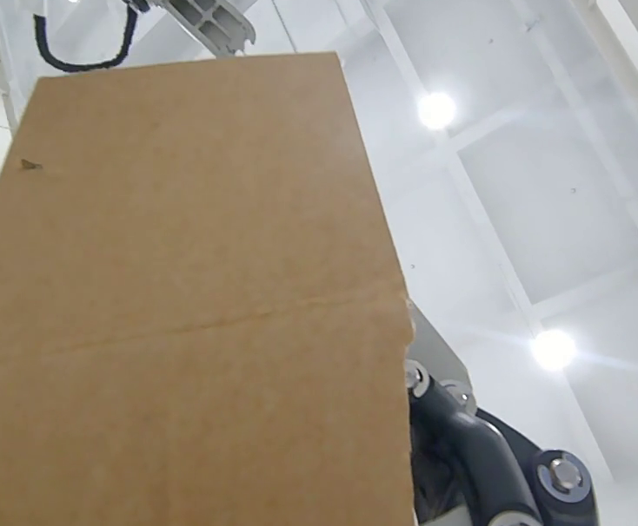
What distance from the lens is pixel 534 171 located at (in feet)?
14.560

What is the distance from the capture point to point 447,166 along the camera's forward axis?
16.177ft

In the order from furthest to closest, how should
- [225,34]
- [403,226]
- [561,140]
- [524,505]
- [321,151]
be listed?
[403,226] > [561,140] > [225,34] > [321,151] > [524,505]

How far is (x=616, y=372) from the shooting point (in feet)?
13.231

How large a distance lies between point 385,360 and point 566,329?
5.086 metres

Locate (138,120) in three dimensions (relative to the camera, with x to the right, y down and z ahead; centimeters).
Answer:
(-4.0, -3.2, 9.5)

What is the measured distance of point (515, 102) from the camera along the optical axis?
14.734ft

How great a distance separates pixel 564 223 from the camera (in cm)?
435.1

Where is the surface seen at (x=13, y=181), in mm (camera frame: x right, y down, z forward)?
(-59, -16, 83)

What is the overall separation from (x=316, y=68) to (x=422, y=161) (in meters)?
5.265

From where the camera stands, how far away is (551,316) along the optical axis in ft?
14.370

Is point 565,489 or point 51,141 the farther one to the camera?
point 51,141

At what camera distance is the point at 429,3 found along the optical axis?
16.059ft

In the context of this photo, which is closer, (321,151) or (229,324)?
(229,324)

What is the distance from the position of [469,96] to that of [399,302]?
17.793 ft

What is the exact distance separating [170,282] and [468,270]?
5.120 metres

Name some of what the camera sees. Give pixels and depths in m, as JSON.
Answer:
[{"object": "flat carton panel", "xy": [177, 318], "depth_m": 0.066}]

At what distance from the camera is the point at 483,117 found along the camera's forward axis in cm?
468.1
